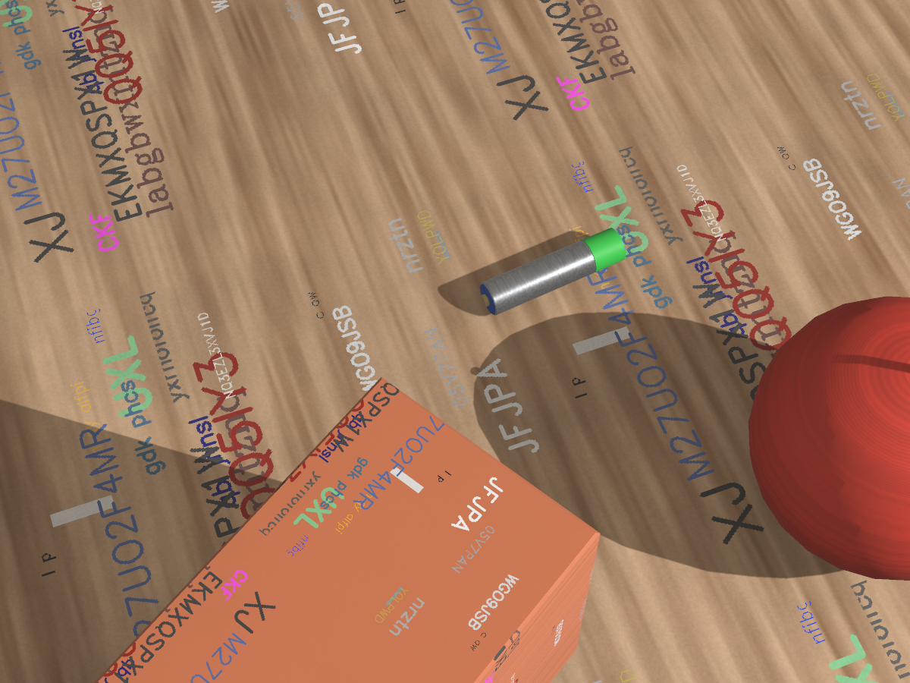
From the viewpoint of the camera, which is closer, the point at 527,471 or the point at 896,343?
the point at 896,343

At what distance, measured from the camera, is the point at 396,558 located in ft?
1.09

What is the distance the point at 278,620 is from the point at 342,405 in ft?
0.40

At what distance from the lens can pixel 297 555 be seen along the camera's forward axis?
334 mm

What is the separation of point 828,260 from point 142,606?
22.4cm

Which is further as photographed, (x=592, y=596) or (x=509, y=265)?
(x=509, y=265)

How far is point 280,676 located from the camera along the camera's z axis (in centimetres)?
32.0

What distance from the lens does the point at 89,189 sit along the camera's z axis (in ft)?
1.57

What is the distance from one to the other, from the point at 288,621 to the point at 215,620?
15mm

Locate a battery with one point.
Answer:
(552, 271)

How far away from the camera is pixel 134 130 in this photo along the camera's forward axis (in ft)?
1.61

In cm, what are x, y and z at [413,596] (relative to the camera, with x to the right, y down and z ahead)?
(-0.9, 5.4, 32.9)

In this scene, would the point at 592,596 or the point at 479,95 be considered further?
the point at 479,95

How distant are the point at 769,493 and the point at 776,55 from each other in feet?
0.58

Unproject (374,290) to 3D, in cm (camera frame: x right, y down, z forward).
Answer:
(-2.4, -1.5, 46.1)

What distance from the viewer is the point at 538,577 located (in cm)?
33.2

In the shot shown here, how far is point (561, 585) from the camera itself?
335 mm

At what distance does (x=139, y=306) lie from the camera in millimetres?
458
